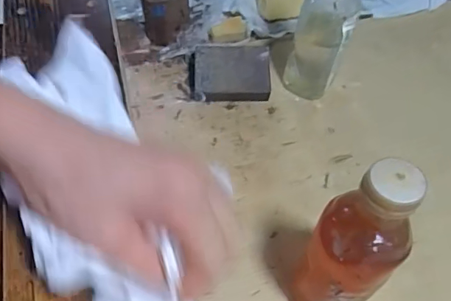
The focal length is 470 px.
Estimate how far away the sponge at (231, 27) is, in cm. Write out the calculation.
Endpoints: (209, 30), (248, 30)
Actual size ≈ 5.6 cm
Size in the image = 248 - 209 = 39 px
Depth = focal length * actual size / size in the image = 470 * 5.6 / 39 = 67.5 cm
